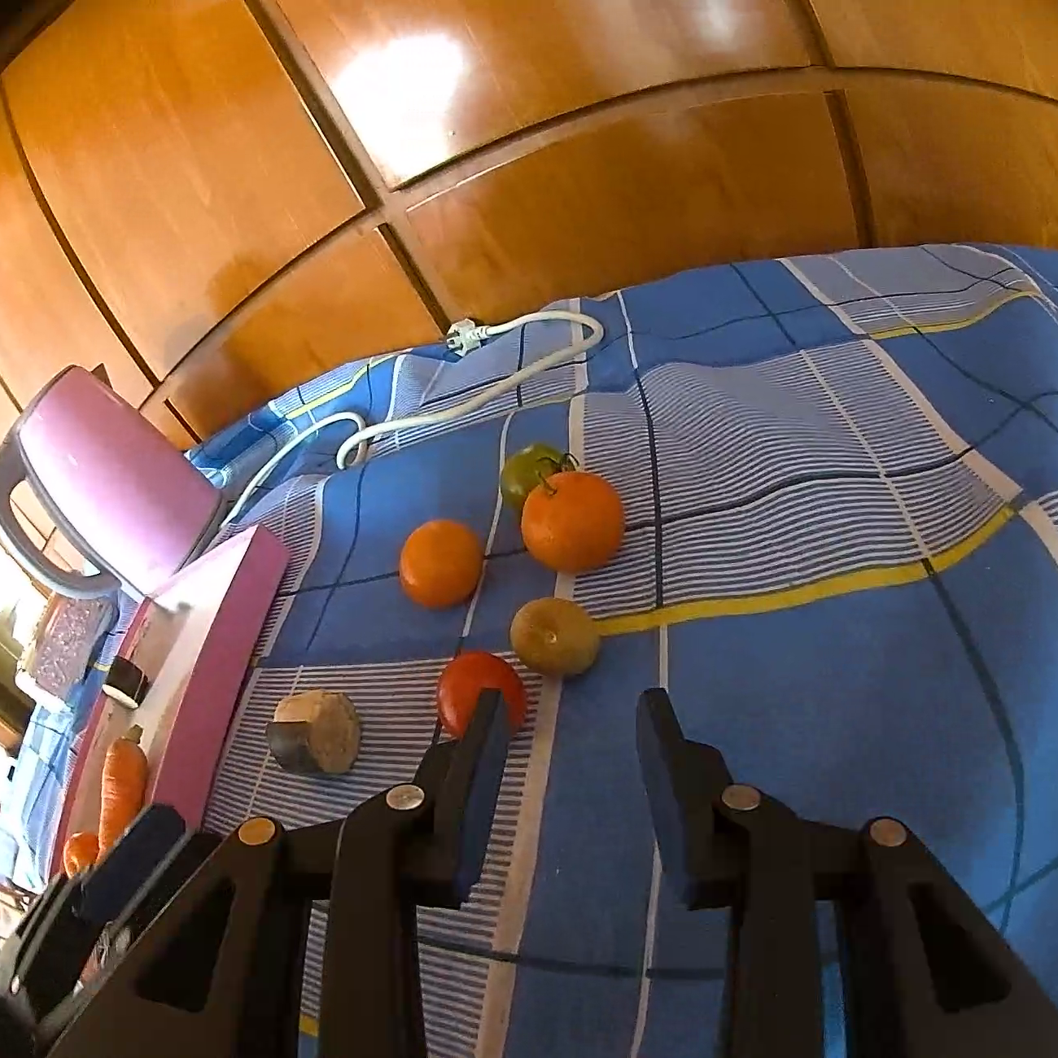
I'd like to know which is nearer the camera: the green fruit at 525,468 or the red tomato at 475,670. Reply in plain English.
Of the red tomato at 475,670 and the green fruit at 525,468, the one nearer the lens is the red tomato.
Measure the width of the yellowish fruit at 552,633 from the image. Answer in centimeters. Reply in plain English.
The true width of the yellowish fruit at 552,633 is 2.8 centimeters.
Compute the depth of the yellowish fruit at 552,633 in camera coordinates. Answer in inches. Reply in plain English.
The estimated depth of the yellowish fruit at 552,633 from the camera is 6.1 inches.
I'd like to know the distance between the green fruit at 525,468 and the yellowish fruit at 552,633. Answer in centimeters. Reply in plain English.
The green fruit at 525,468 and the yellowish fruit at 552,633 are 8.4 centimeters apart.
